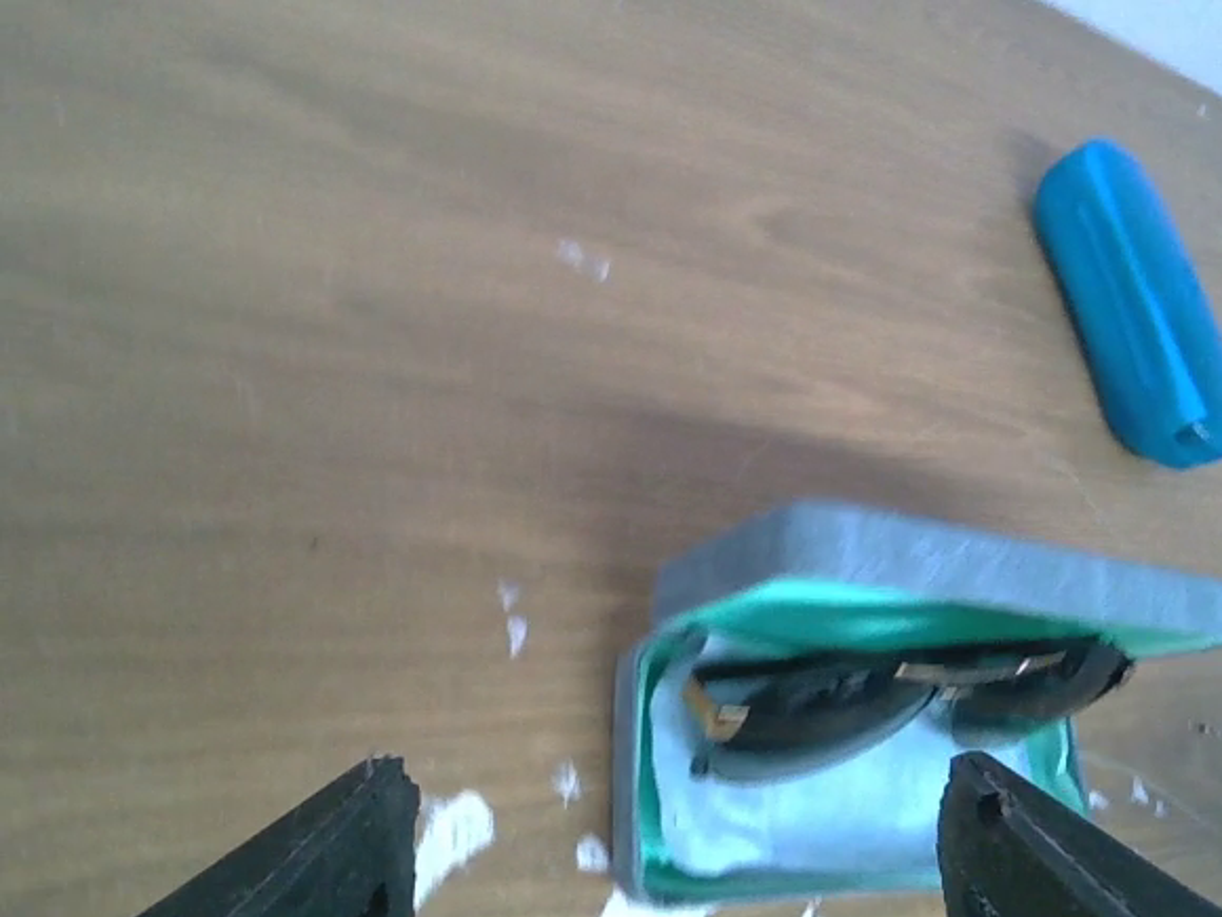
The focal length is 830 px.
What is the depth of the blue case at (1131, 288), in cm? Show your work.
Real size ≈ 15.3 cm
Opposite edges: (1079, 147), (1196, 463)
Apparent size = sqrt((1196 - 1079)^2 + (463 - 147)^2) = 337 px
Distance = focal length * real size / apparent size = 830 * 15.3 / 337 = 37.7 cm
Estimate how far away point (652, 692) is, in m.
0.215
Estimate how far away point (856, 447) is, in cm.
29.3
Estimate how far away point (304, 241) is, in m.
0.222
